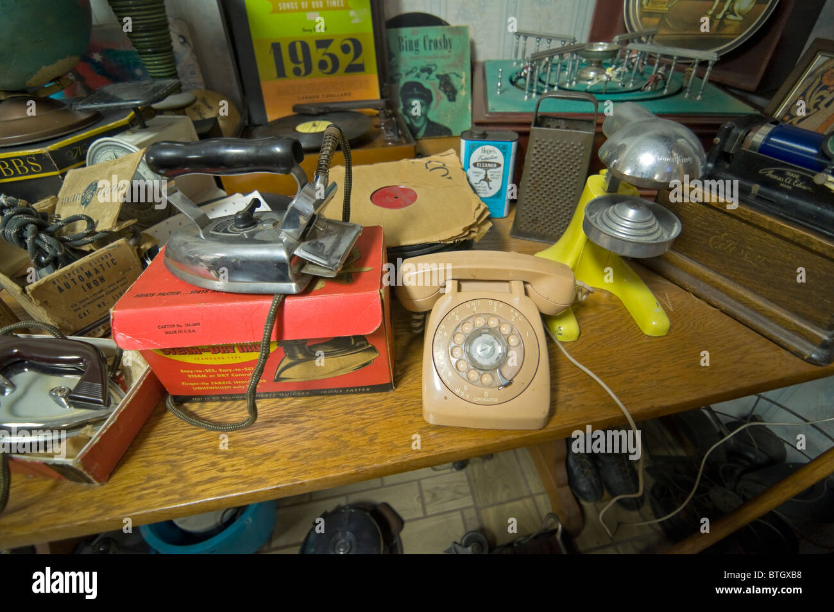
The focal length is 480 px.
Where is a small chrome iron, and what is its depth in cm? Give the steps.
Position in the image: (253, 230)
Endpoints: (145, 158), (345, 259)
Size in the image = sqrt((345 - 145)^2 + (259 - 158)^2) = 224 px
Real size: about 21.0 cm
Depth = focal length * real size / size in the image = 480 * 21.0 / 224 = 45.0 cm
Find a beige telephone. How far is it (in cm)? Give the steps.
Position in the image: (485, 334)
Endpoints: (480, 250), (492, 428)
Size in the image = sqrt((492 - 480)^2 + (428 - 250)^2) = 178 px
Real size: about 19.5 cm
Depth = focal length * real size / size in the image = 480 * 19.5 / 178 = 52.6 cm
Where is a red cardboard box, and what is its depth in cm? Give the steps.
Position in the image: (233, 331)
Endpoints: (113, 336), (389, 329)
Size in the image = sqrt((389 - 113)^2 + (336 - 329)^2) = 276 px
Real size: about 26.9 cm
Depth = focal length * real size / size in the image = 480 * 26.9 / 276 = 46.8 cm
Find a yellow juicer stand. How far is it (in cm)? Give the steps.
Position in the image: (597, 271)
Endpoints: (586, 183), (647, 335)
Size in the image = sqrt((647 - 586)^2 + (335 - 183)^2) = 164 px
Real size: about 21.6 cm
Depth = focal length * real size / size in the image = 480 * 21.6 / 164 = 63.2 cm
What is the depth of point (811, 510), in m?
0.878
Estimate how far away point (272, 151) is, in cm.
44.3
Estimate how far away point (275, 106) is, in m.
0.916
